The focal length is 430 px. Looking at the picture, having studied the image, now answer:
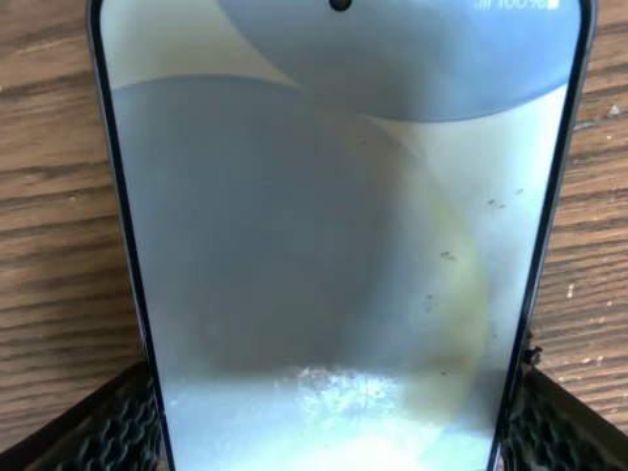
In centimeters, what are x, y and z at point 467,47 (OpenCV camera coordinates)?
(2.2, -2.7, 6.1)

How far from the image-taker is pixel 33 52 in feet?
0.239

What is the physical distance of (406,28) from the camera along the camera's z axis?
0.197 ft

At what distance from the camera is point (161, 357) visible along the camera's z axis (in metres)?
0.083

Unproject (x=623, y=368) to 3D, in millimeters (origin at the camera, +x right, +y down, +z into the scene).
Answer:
(72, 31, 98)

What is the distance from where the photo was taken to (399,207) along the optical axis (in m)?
0.070

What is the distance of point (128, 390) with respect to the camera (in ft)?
0.265

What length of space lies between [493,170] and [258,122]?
38 millimetres

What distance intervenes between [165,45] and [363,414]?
76mm

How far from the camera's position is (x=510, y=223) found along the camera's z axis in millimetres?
71

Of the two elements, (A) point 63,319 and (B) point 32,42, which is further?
(A) point 63,319

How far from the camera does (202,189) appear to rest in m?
0.070

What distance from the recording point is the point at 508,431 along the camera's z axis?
0.280 feet

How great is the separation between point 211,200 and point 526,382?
6.7cm

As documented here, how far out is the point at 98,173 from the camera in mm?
80

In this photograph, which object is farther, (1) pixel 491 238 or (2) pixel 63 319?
(2) pixel 63 319

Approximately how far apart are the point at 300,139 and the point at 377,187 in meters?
0.015

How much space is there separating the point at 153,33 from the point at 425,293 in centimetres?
6.0

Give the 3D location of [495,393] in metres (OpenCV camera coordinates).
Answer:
(0.036, 0.031, 0.084)

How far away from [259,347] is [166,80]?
49 mm
